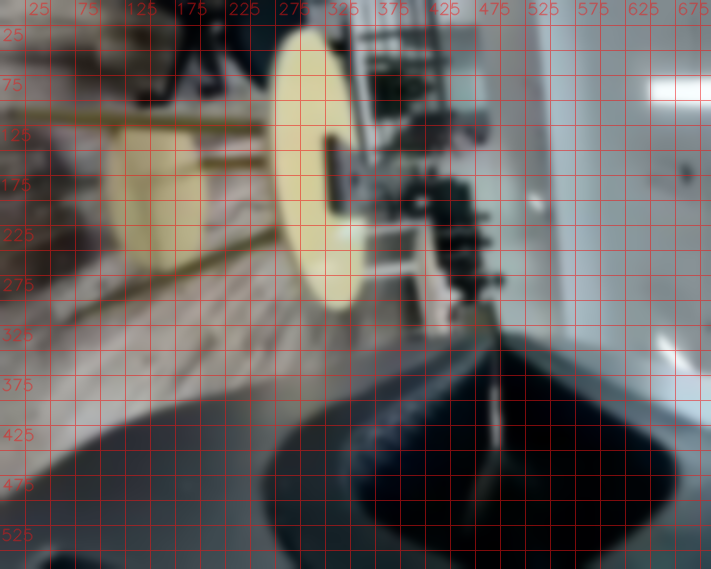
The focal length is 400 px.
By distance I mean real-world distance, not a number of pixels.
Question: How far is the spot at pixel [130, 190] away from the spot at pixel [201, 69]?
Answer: 0.98 m

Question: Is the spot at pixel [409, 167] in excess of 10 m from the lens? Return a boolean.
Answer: false

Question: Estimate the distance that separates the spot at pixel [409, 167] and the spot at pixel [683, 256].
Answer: 4.09 m

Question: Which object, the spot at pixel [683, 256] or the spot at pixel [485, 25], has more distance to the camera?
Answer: the spot at pixel [485, 25]

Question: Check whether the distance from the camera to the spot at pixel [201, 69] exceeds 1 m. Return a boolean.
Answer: true

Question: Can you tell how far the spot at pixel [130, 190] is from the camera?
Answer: 0.94 m

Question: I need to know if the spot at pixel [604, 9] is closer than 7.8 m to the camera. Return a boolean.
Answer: true

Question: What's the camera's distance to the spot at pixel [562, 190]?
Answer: 4.24 m

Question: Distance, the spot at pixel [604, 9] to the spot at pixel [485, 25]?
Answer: 2.06 m

